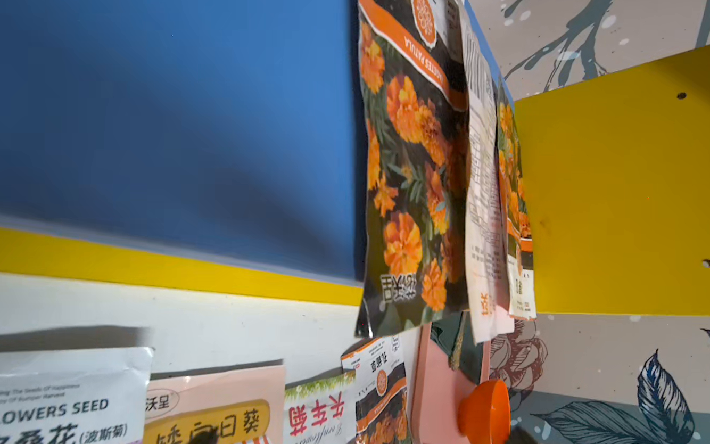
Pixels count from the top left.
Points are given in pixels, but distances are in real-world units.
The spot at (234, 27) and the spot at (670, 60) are 37.4cm apart.
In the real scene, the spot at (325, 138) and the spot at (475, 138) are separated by 12.4cm, point to point.
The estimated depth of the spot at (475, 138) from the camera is 20.2cm.
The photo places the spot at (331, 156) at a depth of 10.7cm.
